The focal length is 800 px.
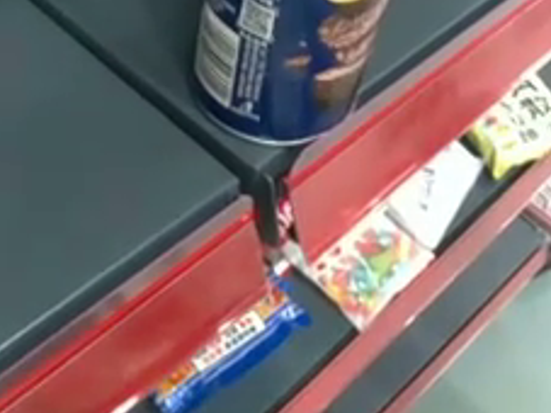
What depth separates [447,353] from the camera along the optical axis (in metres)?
1.21

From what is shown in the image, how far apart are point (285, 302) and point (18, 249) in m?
0.46

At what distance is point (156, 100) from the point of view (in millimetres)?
316

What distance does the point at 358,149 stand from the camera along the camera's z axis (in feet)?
1.07

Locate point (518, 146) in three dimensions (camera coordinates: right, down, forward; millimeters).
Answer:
(261, -62, 900)

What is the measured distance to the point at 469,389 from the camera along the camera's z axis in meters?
1.32

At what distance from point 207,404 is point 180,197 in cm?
41.7

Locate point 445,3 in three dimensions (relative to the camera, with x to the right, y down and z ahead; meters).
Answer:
(0.073, -0.088, 0.368)

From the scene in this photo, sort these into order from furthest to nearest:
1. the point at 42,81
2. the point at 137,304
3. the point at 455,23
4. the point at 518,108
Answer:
the point at 518,108
the point at 455,23
the point at 42,81
the point at 137,304

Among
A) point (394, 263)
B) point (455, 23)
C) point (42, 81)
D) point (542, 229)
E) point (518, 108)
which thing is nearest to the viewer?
point (42, 81)

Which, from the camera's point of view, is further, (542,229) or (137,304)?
(542,229)

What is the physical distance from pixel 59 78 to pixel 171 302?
0.336 ft

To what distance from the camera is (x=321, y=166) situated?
31.3cm

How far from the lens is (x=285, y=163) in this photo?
30.2cm

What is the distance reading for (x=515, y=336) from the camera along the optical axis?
4.604 feet

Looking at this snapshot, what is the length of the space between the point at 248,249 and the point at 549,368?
1221 millimetres

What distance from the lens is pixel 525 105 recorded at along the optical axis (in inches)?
36.89

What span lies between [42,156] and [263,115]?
0.08 meters

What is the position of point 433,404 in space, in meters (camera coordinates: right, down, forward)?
(0.254, 0.322, 1.288)

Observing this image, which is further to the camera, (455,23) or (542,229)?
(542,229)

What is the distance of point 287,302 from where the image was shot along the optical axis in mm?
712

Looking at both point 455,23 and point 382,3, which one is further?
point 455,23

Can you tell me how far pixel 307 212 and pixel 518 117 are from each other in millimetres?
669
